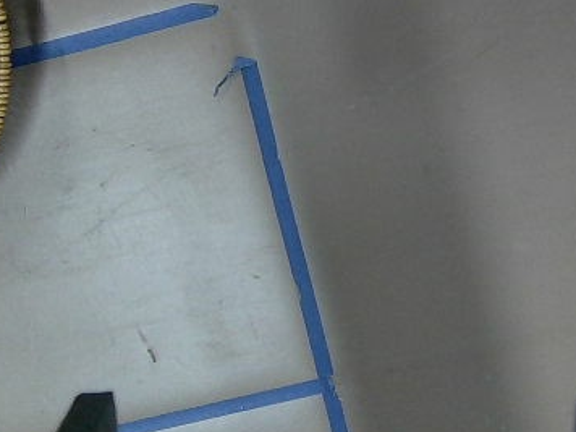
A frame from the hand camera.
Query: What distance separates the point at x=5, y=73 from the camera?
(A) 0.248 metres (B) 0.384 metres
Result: (B) 0.384 metres
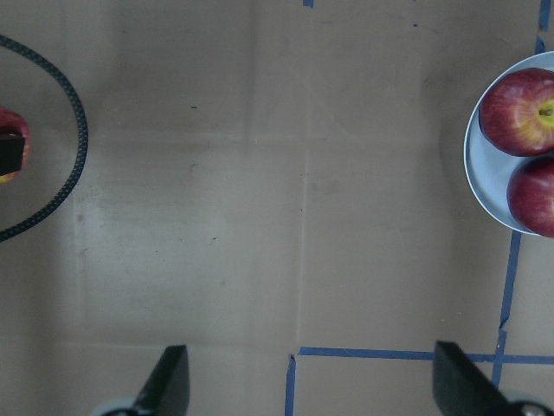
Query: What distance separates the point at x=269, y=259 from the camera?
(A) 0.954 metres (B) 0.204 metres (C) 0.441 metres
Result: (C) 0.441 metres
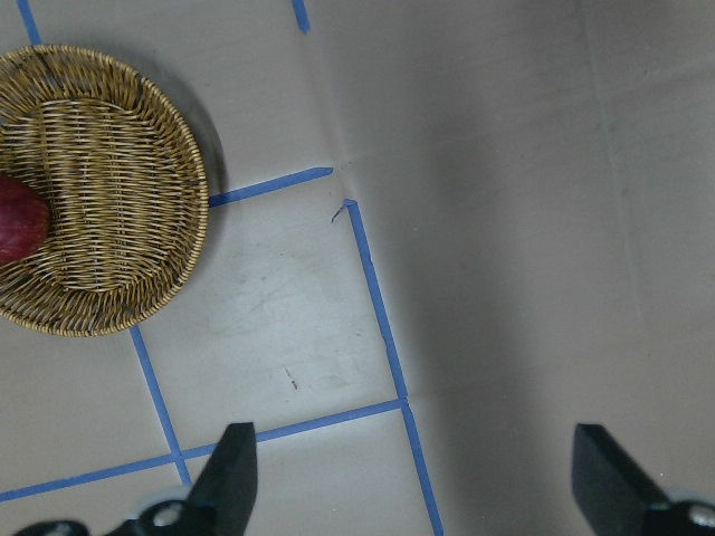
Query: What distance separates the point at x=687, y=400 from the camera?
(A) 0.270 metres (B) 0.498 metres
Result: (B) 0.498 metres
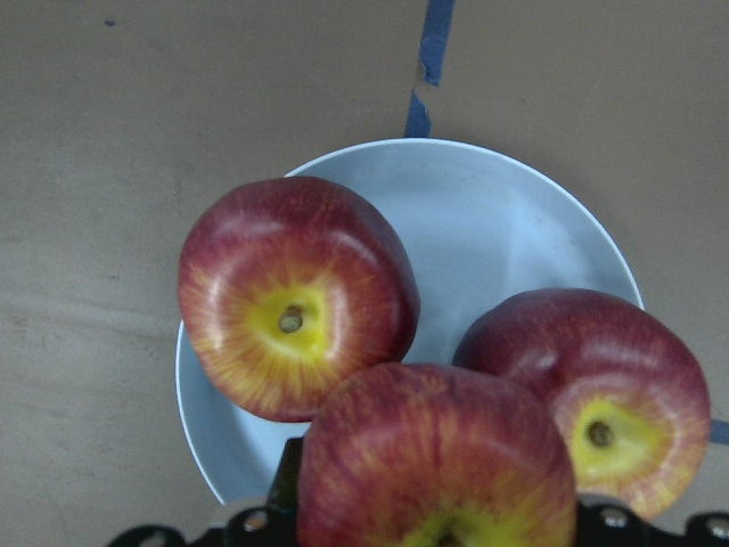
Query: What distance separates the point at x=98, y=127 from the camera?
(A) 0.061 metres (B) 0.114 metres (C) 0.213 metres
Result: (C) 0.213 metres
